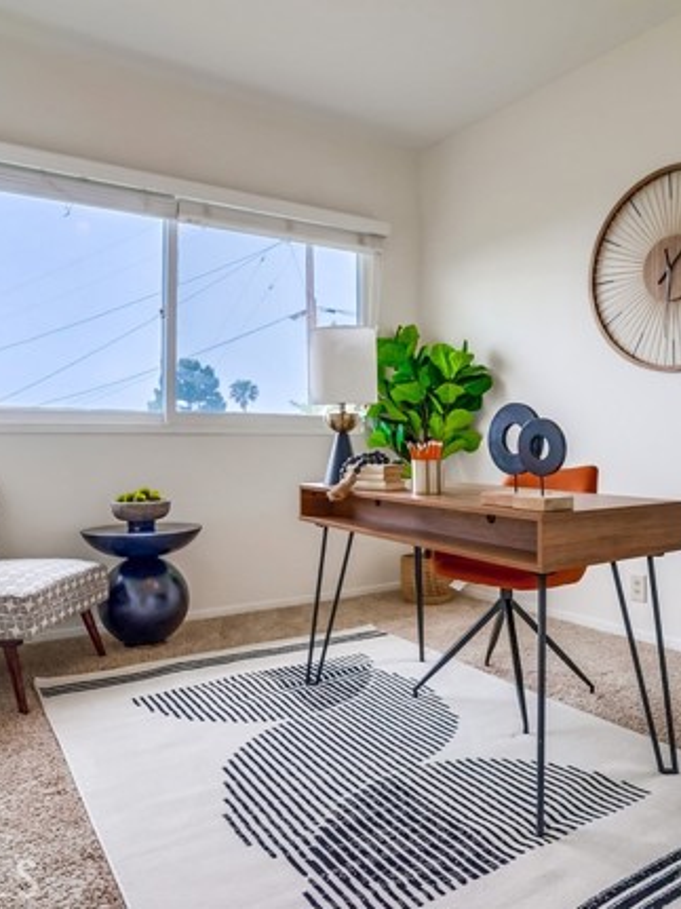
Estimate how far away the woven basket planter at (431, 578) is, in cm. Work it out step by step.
Edge pixels: (399, 590), (456, 591)
Physical size ~ 32.7 cm
Size in pixels = sqrt((456 - 399)**2 + (591 - 590)**2) = 57 px
Focal length ~ 670 px
Distance from the camera = focal length * physical size / size in pixels = 670 * 32.7 / 57 = 384.4 cm
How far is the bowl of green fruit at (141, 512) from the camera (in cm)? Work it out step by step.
Edge pixels: (111, 507), (170, 507)
Physical size ~ 25.6 cm
Size in pixels = 170 - 111 = 59 px
Distance from the camera = focal length * physical size / size in pixels = 670 * 25.6 / 59 = 290.7 cm
